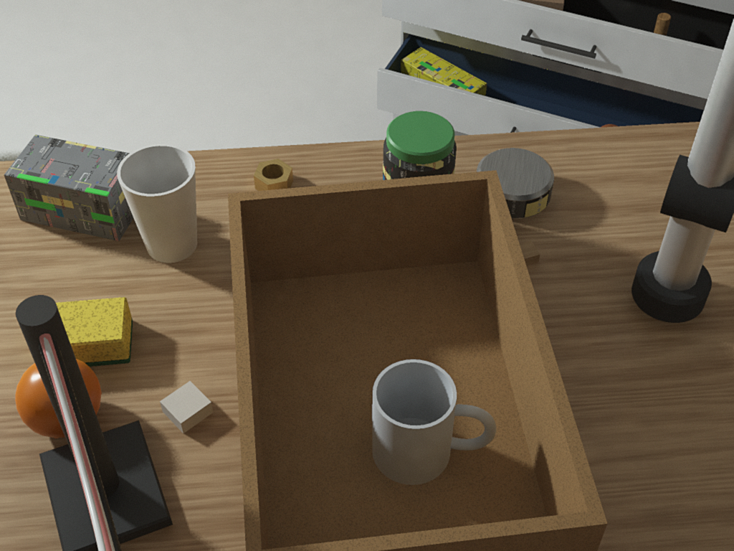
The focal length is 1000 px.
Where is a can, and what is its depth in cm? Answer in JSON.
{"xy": [521, 179], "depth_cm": 109.2}
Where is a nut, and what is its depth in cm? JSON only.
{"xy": [272, 172], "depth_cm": 114.0}
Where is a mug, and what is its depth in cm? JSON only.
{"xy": [419, 404], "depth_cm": 90.3}
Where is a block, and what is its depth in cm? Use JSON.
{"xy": [186, 407], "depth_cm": 91.7}
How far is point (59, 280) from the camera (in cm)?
104.2
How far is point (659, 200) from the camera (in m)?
1.120
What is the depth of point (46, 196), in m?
1.057
